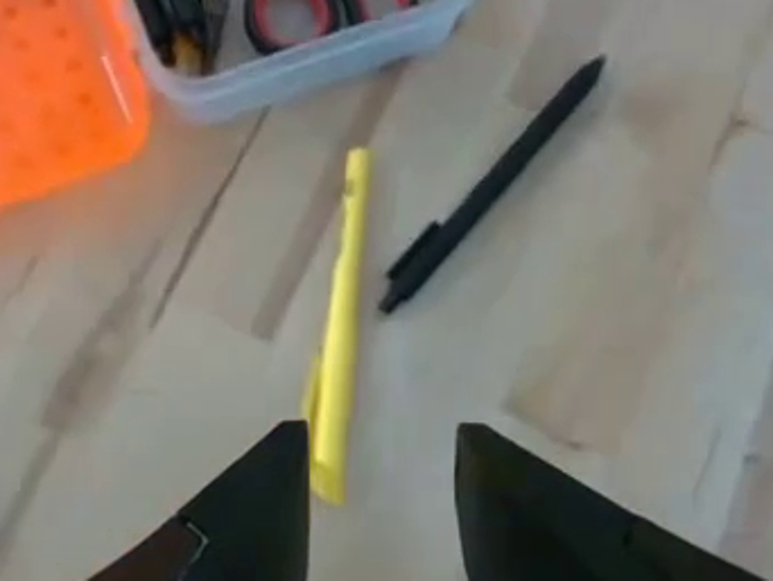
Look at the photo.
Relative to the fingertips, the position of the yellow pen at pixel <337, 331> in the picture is higher.
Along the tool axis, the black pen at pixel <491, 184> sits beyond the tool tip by 19.4 centimetres.
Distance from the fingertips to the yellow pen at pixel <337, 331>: 16.2 centimetres.
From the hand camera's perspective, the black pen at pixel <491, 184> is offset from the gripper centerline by 0.9 centimetres up.
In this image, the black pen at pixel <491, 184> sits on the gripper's right.
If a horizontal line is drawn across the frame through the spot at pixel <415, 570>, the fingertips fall above it.
